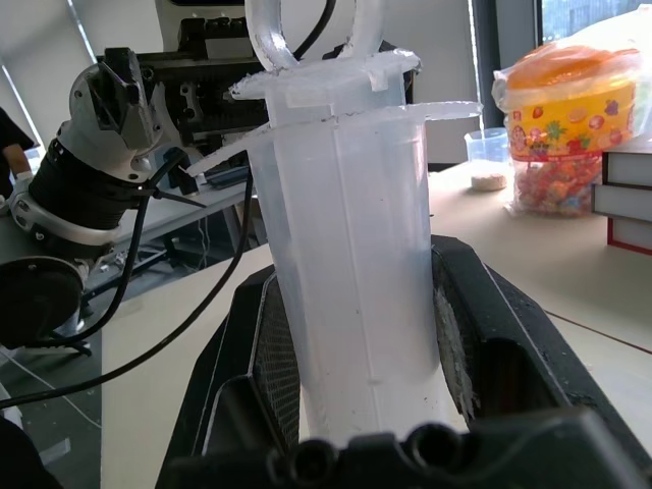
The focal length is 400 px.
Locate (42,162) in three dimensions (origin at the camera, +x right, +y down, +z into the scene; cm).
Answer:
(-17.9, -5.2, 25.6)

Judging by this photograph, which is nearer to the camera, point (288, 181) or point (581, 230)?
point (288, 181)

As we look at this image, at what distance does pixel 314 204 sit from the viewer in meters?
0.07

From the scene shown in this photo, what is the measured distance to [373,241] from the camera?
74 millimetres

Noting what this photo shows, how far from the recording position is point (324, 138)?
0.228 ft

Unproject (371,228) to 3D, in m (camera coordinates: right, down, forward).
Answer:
(0.009, -0.003, 0.074)

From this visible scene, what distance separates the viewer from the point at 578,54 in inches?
17.03

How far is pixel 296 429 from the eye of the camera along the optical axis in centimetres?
8.1

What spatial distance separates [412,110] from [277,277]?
0.139 feet

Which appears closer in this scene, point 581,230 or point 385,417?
point 385,417

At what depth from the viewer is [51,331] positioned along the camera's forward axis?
28.5cm

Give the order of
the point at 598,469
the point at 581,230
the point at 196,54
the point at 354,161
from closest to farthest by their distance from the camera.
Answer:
the point at 598,469
the point at 354,161
the point at 196,54
the point at 581,230

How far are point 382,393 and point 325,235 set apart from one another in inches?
1.44

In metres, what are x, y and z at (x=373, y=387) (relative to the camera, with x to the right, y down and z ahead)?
(0.011, 0.030, 0.084)

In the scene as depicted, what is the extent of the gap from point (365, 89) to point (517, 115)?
51.4 centimetres

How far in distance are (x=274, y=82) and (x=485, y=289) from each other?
53 millimetres

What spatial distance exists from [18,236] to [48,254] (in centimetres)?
2.0

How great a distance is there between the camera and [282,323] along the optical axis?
8.7 cm

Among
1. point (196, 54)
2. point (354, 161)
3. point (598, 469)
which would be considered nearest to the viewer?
point (598, 469)

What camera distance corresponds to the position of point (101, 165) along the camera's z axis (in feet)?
0.78

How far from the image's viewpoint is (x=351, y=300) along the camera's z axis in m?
0.08

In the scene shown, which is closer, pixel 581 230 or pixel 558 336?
pixel 558 336
